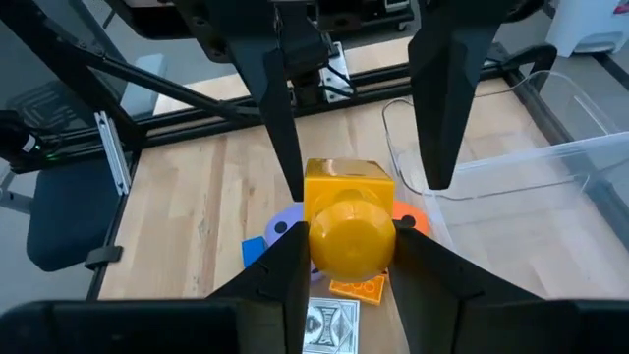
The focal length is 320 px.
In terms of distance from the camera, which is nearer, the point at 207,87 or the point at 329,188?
the point at 329,188

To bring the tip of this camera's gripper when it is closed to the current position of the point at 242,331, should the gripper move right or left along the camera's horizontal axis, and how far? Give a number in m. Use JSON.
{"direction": "left", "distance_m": 0.019}

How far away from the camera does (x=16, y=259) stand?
5.079 feet

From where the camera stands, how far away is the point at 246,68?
10.6 cm

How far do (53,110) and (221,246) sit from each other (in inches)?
35.06

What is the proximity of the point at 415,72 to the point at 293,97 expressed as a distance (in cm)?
49.9

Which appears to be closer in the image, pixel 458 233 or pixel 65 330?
pixel 65 330

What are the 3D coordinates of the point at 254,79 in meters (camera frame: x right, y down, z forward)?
(-0.021, -0.034, 0.107)

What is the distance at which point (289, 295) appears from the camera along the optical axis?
0.205ft

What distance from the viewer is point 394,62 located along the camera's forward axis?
65.4 centimetres

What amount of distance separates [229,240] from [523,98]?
544mm

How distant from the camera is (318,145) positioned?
0.571m

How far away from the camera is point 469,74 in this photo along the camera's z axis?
0.361ft

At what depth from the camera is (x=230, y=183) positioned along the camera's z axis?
55.4 centimetres

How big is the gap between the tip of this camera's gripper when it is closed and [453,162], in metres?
0.047

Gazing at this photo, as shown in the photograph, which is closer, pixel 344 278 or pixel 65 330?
pixel 65 330

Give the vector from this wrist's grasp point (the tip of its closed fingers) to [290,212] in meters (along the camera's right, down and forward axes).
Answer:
(-0.043, 0.024, 0.295)

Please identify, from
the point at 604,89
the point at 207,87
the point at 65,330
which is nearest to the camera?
the point at 65,330

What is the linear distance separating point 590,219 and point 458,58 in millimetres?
441

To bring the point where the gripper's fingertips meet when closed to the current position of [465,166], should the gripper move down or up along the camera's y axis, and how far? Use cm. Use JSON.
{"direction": "up", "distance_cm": 3.2}

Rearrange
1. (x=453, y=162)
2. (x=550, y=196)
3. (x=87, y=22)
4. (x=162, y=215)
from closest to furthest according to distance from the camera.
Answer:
(x=453, y=162)
(x=550, y=196)
(x=162, y=215)
(x=87, y=22)

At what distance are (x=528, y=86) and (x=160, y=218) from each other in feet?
2.193

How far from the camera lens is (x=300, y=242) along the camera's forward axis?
0.281 feet

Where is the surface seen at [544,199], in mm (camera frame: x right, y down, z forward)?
(316, 27, 435)

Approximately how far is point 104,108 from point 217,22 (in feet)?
1.878

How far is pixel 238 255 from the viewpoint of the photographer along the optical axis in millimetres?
470

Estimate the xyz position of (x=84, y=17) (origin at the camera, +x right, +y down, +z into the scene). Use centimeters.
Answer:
(-65.3, -45.6, 88.2)
